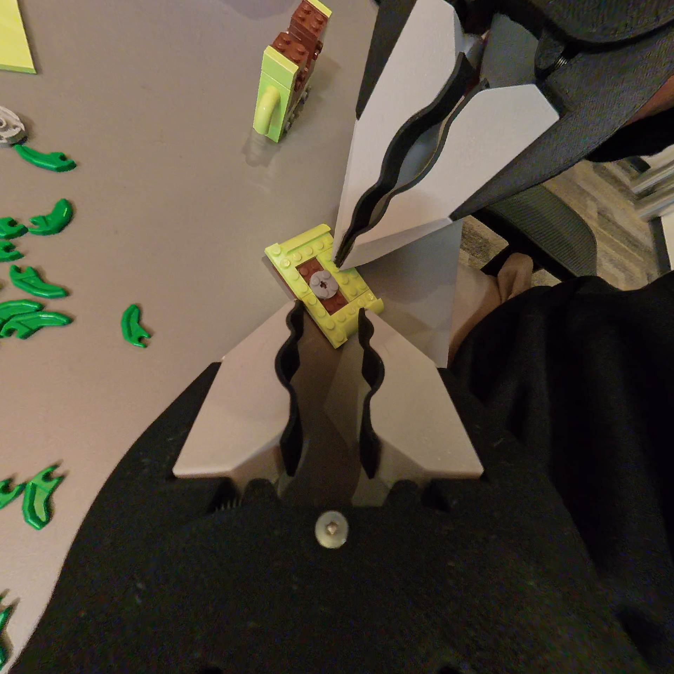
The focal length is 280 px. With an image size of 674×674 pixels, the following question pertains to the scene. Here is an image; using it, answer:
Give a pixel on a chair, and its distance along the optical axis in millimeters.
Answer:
(547, 233), 311 millimeters

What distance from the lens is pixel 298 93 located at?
171 mm

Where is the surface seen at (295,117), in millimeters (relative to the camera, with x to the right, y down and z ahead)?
(-27, -144, 185)

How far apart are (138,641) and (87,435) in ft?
0.316

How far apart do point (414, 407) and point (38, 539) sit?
0.436ft

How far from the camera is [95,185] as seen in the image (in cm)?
12.9

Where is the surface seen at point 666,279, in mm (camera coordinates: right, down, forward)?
(194, -34, 167)

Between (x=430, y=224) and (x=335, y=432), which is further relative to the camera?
(x=335, y=432)

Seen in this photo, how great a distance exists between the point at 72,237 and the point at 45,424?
7.7cm

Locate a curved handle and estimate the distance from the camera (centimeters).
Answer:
[267, 109], 14.6 centimeters

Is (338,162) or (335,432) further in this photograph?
(338,162)

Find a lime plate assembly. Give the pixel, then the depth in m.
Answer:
(350, 284), 0.162 m

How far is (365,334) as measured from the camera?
0.127 meters

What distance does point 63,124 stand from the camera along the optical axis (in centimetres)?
13.0

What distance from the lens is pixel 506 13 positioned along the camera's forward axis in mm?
93

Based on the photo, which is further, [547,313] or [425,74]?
[547,313]

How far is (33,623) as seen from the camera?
91 mm

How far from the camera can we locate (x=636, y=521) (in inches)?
4.64

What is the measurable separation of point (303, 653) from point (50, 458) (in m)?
0.117

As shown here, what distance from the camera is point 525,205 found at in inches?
11.87
